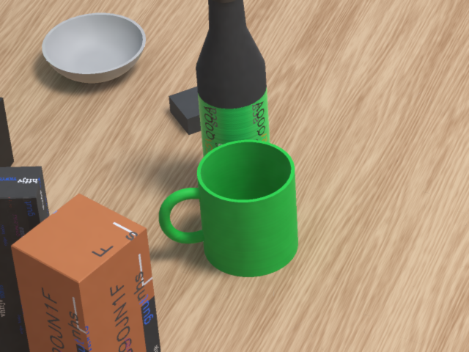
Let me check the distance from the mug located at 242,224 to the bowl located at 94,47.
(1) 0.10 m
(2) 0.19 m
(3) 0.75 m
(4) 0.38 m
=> 4
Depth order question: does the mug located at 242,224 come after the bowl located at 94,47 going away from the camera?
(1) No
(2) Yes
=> 1
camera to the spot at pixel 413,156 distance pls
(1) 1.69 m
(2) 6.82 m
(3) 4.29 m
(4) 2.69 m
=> 1
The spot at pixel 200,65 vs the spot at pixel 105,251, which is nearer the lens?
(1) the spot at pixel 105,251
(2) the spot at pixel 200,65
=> 1
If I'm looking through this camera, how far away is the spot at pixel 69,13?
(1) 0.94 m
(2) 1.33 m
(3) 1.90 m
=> 3
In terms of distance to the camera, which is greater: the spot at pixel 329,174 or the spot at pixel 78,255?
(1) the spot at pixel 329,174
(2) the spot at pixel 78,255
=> 1
